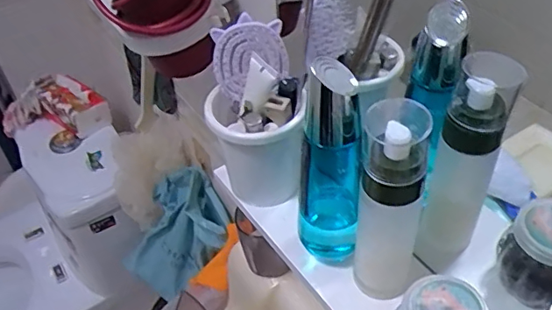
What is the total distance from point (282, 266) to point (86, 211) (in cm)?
59.5

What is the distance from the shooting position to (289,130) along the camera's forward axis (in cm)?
43.6

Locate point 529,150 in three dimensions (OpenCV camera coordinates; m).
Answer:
(0.439, -0.008, 0.939)

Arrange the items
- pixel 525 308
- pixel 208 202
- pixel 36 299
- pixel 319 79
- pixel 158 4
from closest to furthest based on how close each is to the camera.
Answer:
pixel 319 79 < pixel 525 308 < pixel 158 4 < pixel 208 202 < pixel 36 299

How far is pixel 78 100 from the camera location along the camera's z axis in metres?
1.16

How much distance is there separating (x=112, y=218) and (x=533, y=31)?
1606 mm

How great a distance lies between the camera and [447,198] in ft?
1.40

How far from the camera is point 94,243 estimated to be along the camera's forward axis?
113.4 cm

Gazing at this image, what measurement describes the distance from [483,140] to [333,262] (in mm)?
160

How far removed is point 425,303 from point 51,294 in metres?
1.28

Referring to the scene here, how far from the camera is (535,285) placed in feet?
1.29

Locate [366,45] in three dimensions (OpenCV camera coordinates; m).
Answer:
(0.074, -0.090, 0.442)

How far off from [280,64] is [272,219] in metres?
0.14

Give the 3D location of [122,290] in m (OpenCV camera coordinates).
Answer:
(-0.347, 0.306, 1.225)

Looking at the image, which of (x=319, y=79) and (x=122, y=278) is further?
(x=122, y=278)

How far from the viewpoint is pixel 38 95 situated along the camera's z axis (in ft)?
3.81

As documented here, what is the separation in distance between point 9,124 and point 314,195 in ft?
3.24

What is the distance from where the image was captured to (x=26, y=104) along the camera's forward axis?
46.05 inches

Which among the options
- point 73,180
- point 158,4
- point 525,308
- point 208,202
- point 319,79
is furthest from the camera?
point 73,180

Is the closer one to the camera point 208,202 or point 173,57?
point 173,57

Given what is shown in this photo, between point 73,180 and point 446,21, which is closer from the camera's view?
point 446,21

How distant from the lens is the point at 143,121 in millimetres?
908

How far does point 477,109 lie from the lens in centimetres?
37.0
